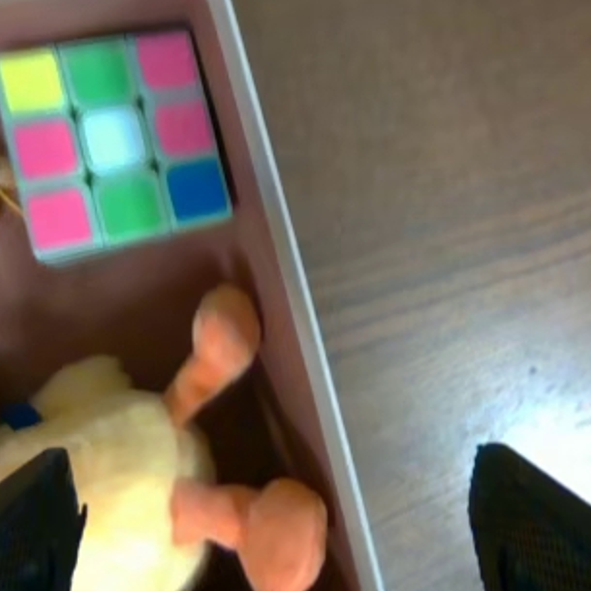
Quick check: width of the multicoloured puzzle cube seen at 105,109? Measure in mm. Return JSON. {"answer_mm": 55}
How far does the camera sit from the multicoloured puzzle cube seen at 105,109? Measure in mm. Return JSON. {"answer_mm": 175}
